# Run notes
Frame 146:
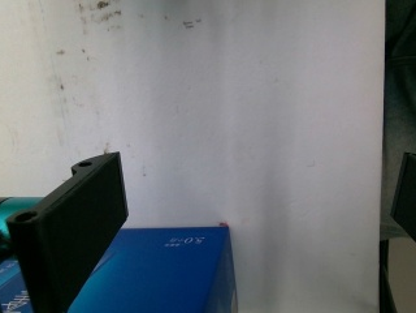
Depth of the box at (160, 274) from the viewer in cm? Approximately 21.2 centimeters
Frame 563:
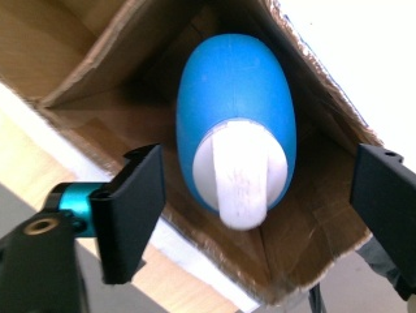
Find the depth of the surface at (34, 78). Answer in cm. Approximately 13.3 centimeters
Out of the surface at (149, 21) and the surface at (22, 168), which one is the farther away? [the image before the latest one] The surface at (22, 168)
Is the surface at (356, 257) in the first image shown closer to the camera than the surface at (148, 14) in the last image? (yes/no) No
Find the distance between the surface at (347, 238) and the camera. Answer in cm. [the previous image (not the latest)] Approximately 25.9 centimeters
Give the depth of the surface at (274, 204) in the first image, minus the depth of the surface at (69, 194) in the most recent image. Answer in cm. 18.5 centimeters
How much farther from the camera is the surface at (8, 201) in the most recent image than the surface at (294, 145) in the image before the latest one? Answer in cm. 13.4 centimeters
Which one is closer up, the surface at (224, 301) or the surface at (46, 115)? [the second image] The surface at (46, 115)
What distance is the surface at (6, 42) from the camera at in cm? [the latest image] Approximately 13.8 centimeters
